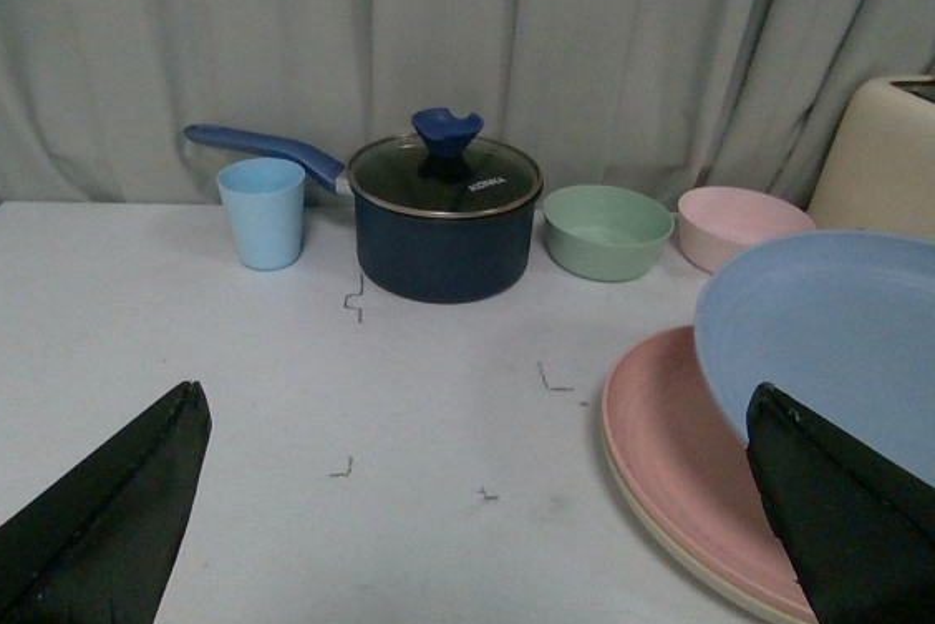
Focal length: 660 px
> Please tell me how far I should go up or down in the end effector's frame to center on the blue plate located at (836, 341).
6.4 inches down
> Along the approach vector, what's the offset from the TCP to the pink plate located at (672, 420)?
approx. 9.4 inches
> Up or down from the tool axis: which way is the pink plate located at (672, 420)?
down
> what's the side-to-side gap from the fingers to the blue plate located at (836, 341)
9.4 inches to the right
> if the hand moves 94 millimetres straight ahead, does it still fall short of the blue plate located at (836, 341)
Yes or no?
yes
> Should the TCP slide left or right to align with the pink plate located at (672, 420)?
right
